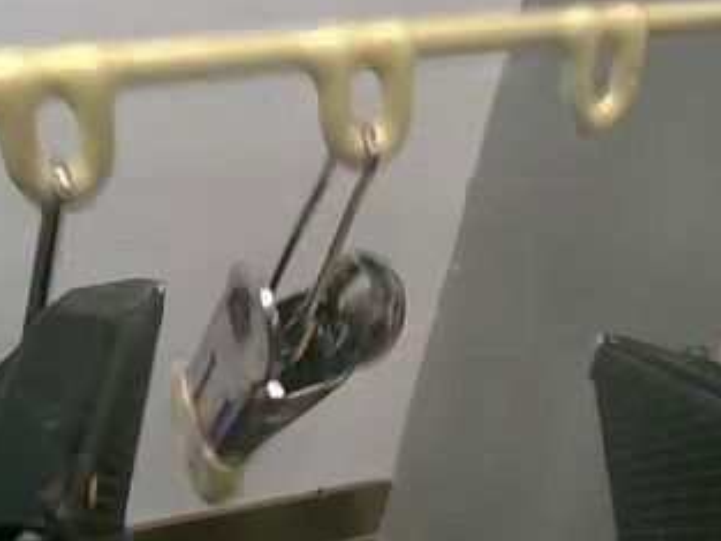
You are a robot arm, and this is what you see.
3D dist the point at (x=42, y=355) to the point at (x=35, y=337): 0.4 cm
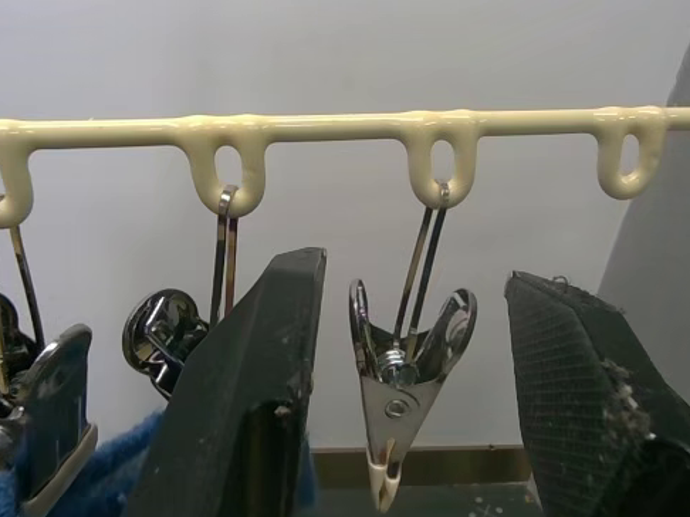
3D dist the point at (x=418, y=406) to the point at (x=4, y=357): 12.4 cm
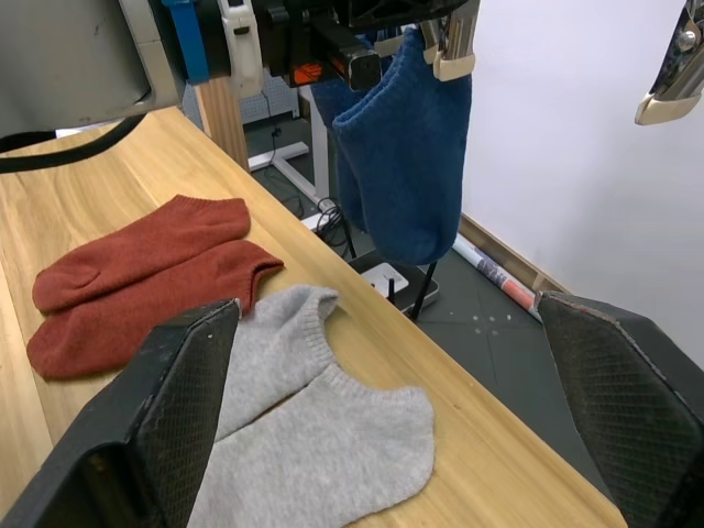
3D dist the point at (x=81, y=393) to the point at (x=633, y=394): 32.9 cm
